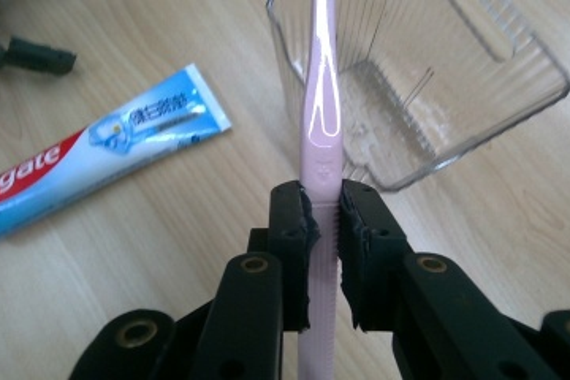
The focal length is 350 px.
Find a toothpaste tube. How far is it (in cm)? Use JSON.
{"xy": [173, 116], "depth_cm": 24.8}
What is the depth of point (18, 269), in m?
0.247
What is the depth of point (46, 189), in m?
0.231
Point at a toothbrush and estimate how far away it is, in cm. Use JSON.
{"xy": [320, 129], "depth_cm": 9.0}
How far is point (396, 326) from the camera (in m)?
0.076
